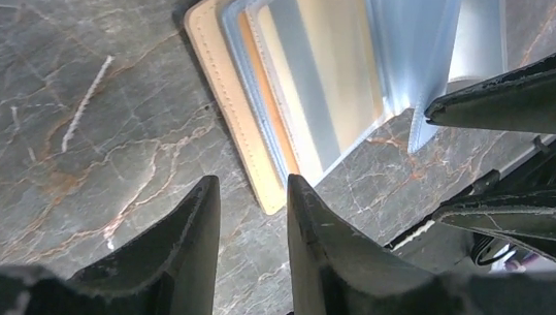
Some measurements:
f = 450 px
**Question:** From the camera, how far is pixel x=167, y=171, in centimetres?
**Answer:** 17.1 centimetres

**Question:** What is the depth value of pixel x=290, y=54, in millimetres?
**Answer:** 170 millimetres

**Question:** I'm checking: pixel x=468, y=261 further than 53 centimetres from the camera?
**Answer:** nope

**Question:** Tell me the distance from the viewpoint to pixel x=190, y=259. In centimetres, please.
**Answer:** 8.5 centimetres

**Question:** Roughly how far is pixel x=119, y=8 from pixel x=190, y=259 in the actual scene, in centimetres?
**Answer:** 9.0 centimetres

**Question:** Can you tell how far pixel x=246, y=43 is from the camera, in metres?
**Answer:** 0.157 metres

